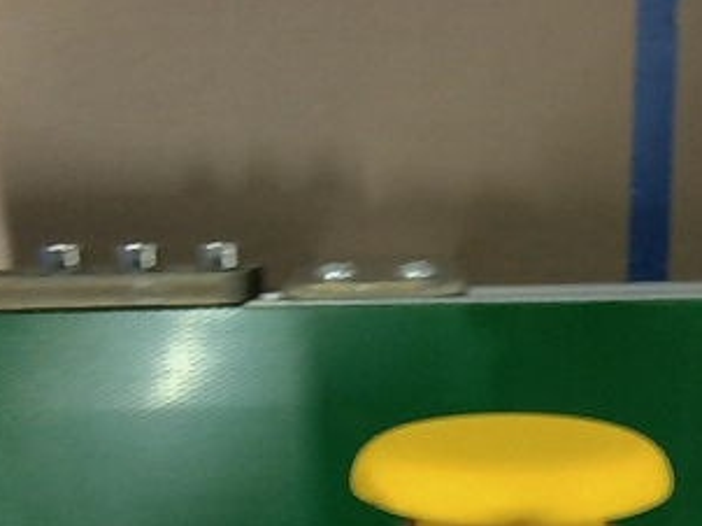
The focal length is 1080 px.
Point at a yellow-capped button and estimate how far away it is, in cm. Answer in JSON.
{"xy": [493, 485], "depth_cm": 13.8}
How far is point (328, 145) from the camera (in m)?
0.254
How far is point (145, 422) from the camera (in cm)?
19.8
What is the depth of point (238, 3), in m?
0.248
